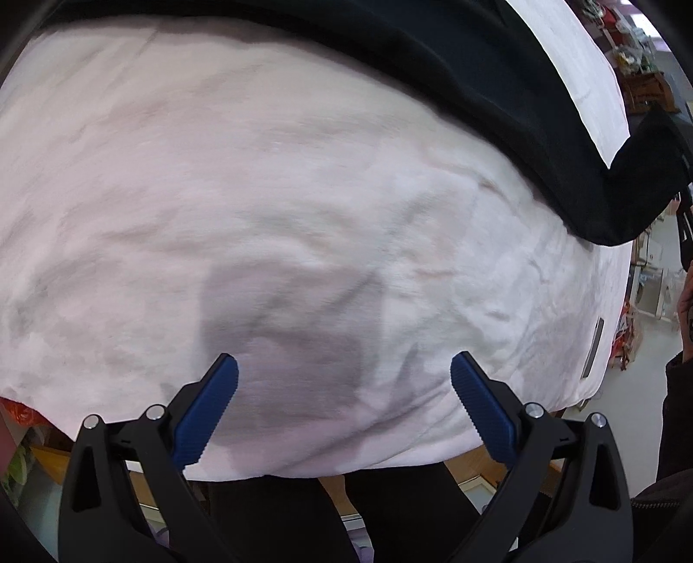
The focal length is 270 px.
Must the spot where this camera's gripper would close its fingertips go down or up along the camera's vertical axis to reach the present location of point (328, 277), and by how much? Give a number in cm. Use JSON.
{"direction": "up", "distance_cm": 3.8}

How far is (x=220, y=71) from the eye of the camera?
0.086m

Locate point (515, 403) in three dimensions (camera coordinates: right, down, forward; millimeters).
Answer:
(56, 39, 68)

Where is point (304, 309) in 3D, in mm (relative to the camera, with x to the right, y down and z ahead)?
(-19, 12, 122)

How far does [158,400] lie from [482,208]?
219mm

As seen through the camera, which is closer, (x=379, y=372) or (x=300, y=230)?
(x=300, y=230)

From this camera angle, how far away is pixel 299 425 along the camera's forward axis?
13.4 cm

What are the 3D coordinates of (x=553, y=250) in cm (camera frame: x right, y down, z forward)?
(21.7, -3.4, 21.4)

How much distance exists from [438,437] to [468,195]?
0.632 ft

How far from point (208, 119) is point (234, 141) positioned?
1.8 cm

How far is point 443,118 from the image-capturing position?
0.133 m

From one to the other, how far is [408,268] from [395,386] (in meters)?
0.072

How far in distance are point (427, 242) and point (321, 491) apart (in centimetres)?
34.5

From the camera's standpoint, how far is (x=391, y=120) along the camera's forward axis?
12.1 centimetres

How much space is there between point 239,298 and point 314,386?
0.060 m

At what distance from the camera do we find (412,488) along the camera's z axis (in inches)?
10.33

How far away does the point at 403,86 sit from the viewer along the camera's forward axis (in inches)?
4.69

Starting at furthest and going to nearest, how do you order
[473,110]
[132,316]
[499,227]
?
[499,227] > [473,110] > [132,316]

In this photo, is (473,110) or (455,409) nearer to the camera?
(473,110)

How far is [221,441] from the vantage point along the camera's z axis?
12.0 centimetres

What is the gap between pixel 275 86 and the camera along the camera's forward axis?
0.320 feet

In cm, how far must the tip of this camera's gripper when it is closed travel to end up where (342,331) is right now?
1.1

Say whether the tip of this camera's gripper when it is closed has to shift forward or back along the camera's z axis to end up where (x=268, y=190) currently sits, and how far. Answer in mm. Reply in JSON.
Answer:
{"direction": "back", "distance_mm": 23}

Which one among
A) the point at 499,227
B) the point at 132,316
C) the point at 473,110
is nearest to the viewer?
the point at 132,316

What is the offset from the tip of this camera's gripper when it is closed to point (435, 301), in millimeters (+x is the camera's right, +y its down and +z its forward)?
(51, -24, 16)

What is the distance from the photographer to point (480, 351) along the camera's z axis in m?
0.176

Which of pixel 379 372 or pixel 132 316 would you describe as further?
pixel 379 372
